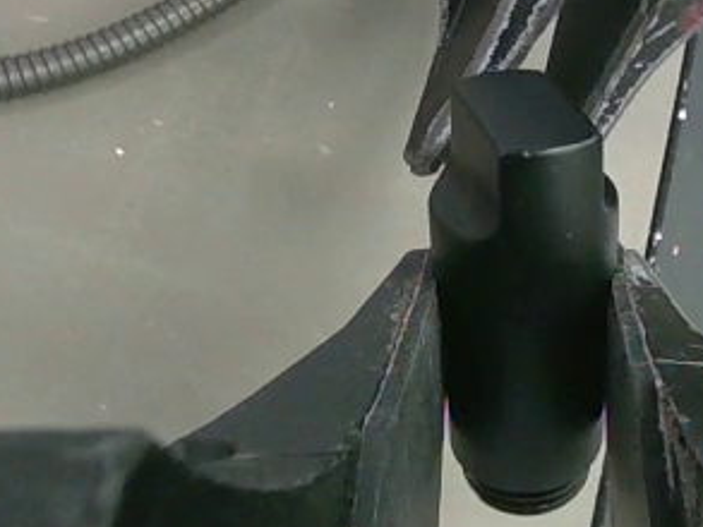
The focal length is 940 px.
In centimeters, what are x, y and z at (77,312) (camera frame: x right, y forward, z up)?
(-8.4, 31.9, -1.4)

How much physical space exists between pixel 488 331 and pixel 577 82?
0.07 metres

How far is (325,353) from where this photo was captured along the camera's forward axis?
106 millimetres

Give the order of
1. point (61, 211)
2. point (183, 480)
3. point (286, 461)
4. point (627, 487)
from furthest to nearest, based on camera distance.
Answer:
point (61, 211)
point (627, 487)
point (286, 461)
point (183, 480)

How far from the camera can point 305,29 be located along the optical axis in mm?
346

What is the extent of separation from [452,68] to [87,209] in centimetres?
18.0

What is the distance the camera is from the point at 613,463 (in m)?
0.13

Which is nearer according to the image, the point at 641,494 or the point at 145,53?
the point at 641,494

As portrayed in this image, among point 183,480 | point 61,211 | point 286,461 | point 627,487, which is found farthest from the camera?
point 61,211

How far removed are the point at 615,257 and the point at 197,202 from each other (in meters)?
0.22

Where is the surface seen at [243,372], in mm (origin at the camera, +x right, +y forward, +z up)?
(-34, 322, -35)

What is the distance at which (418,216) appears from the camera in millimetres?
340

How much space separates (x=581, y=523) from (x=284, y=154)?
16.6 cm

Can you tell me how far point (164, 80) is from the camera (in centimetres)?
33.5

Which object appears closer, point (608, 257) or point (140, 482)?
point (140, 482)

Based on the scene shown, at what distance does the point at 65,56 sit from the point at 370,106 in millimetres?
103

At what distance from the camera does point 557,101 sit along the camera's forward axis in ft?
0.38

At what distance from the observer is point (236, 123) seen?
13.24 inches

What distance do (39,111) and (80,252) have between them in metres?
0.05

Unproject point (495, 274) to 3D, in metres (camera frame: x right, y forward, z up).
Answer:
(0.018, 0.117, -0.001)

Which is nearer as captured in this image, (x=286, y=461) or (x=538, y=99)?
(x=286, y=461)

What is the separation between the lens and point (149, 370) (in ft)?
1.05

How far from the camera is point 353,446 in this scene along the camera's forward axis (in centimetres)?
8.0
